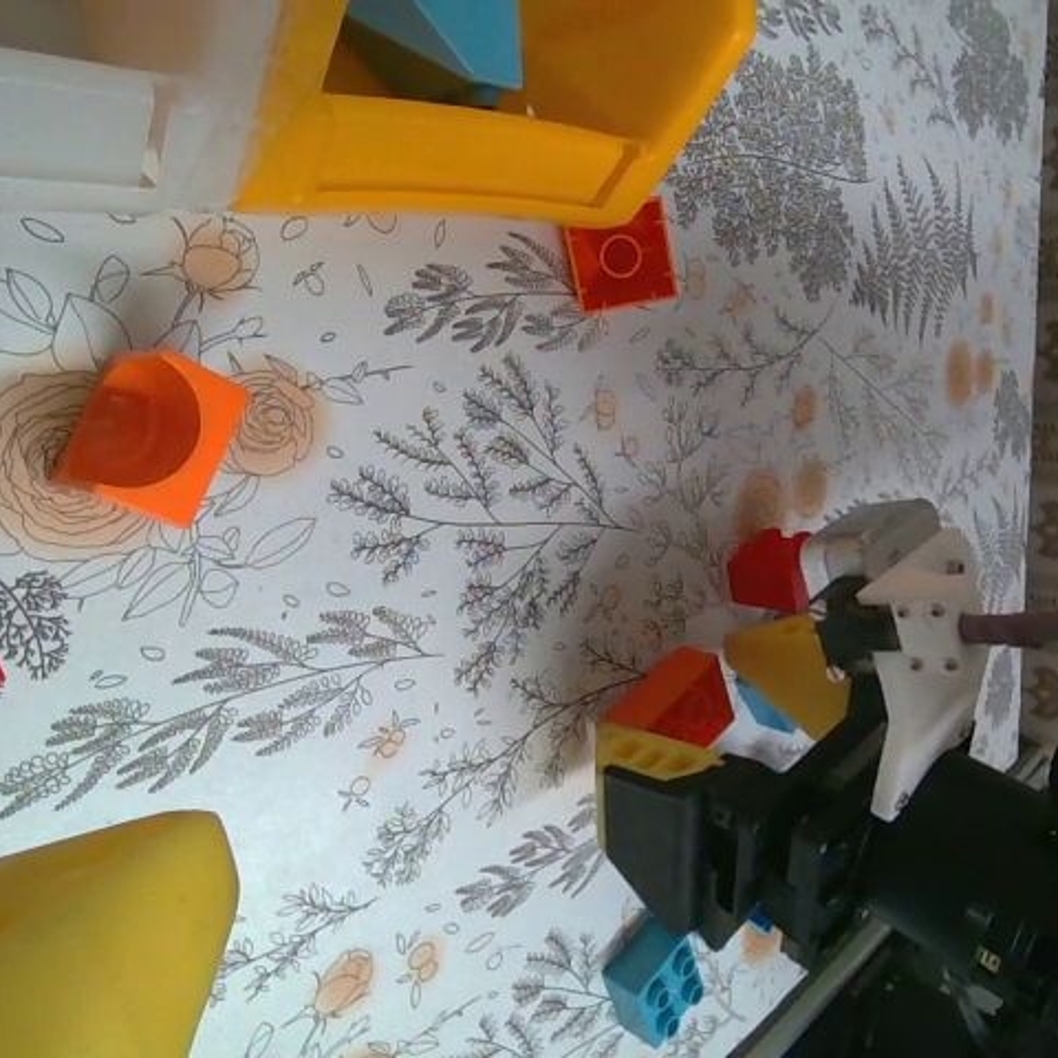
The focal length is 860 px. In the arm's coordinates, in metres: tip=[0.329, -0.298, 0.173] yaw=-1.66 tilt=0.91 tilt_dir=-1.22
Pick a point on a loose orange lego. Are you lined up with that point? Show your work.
Loose orange lego: pixel (148, 435)
Where the gripper would land, going straight down: (142, 640)
Offset right in the picture ≈ -0.002 m
Offset up in the picture ≈ 0.047 m
Picture right, in the arm's axes = (cos(yaw), sin(yaw)) = (cos(-1.66), sin(-1.66)) = (-0.089, -0.996)
Picture up, in the arm's axes = (-sin(yaw), cos(yaw)) = (0.996, -0.089)
Move = offset right × picture right + offset up × picture up = -0.002 × (-0.089, -0.996) + 0.047 × (0.996, -0.089) = (0.047, -0.002) m
Target = tip + move = (0.329, -0.298) + (0.047, -0.002) = (0.376, -0.300) m
Distance to move = √(0.047² + (-0.002)²) = 0.047 m
Lined up (within 0.02 m)? 0.047 ≥ 0.02, so no
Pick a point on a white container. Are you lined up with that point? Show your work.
White container: pixel (60, 122)
Where the gripper would land, going straight down: (142, 640)
Offset right in the picture ≈ -0.019 m
Offset up in the picture ≈ 0.100 m
Picture right, in the arm's axes = (cos(yaw), sin(yaw)) = (cos(-1.66), sin(-1.66)) = (-0.089, -0.996)
Picture up, in the arm's axes = (-sin(yaw), cos(yaw)) = (0.996, -0.089)
Move = offset right × picture right + offset up × picture up = -0.019 × (-0.089, -0.996) + 0.100 × (0.996, -0.089) = (0.101, 0.010) m
Target = tip + move = (0.329, -0.298) + (0.101, 0.010) = (0.430, -0.288) m
Distance to move = √(0.101² + 0.010²) = 0.101 m
Lined up (within 0.02 m)? 0.101 ≥ 0.02, so no
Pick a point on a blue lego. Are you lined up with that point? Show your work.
Blue lego: pixel (446, 34)
Where the gripper would land, going straight down: (142, 640)
Offset right in the picture ≈ 0.063 m
Offset up in the picture ≈ 0.139 m
Picture right, in the arm's axes = (cos(yaw), sin(yaw)) = (cos(-1.66), sin(-1.66)) = (-0.089, -0.996)
Picture up, in the arm's axes = (-sin(yaw), cos(yaw)) = (0.996, -0.089)
Move = offset right × picture right + offset up × picture up = 0.063 × (-0.089, -0.996) + 0.139 × (0.996, -0.089) = (0.133, -0.075) m
Target = tip + move = (0.329, -0.298) + (0.133, -0.075) = (0.462, -0.373) m
Distance to move = √(0.133² + (-0.075)²) = 0.153 m
Lined up (within 0.02 m)? 0.153 ≥ 0.02, so no
